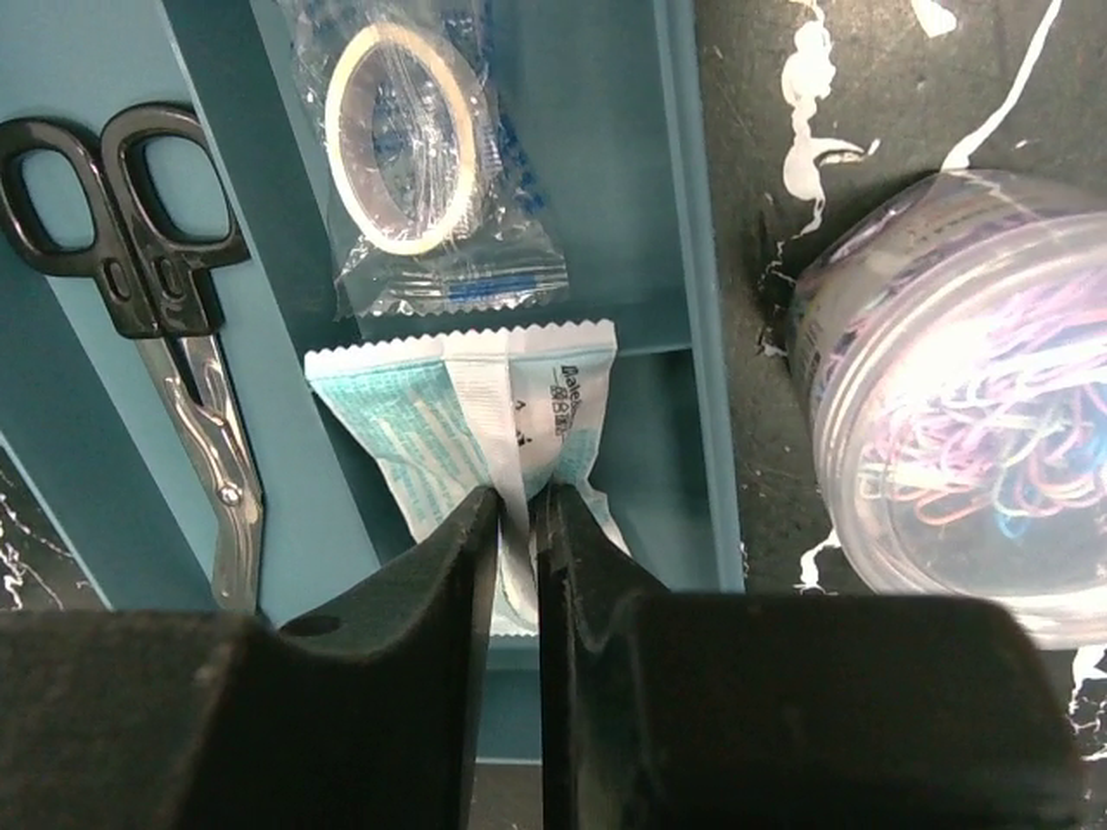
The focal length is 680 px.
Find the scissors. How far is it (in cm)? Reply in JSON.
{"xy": [151, 272], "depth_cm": 14.7}
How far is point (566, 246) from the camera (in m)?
0.14
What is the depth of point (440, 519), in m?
0.15
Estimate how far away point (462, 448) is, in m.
0.14
